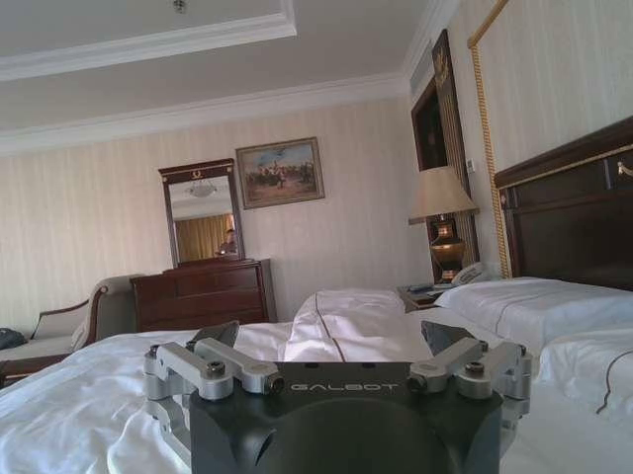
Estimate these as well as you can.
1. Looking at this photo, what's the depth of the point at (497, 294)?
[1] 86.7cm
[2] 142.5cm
2
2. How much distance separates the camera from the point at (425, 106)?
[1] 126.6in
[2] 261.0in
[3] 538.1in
1
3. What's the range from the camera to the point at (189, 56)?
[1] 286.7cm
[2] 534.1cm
1
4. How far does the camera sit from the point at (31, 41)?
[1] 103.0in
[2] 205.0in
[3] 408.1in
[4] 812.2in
1
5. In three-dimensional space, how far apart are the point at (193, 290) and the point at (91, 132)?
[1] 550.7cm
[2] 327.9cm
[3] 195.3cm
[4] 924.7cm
3
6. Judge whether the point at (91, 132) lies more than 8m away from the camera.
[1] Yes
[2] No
2
